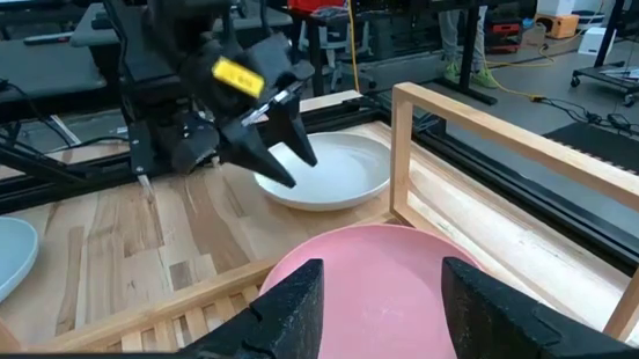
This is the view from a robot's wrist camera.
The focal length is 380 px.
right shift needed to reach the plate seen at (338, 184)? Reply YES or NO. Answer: NO
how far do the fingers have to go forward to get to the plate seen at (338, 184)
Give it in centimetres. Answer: 41.9 centimetres from the fingertips.
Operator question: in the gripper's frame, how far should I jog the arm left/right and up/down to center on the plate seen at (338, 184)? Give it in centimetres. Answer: Shift 3.0 centimetres to the left and 10.1 centimetres down.
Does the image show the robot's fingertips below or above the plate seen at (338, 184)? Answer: The robot's fingertips appear below the plate seen at (338, 184) in the image.
